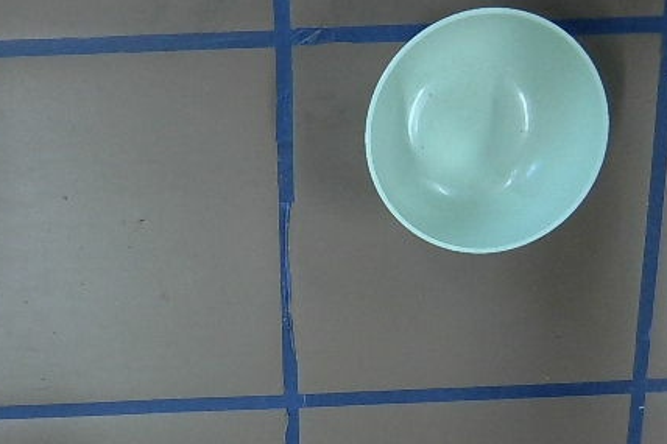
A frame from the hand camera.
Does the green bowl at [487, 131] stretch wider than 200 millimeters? no
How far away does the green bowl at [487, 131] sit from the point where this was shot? Depth: 44.8 centimeters.
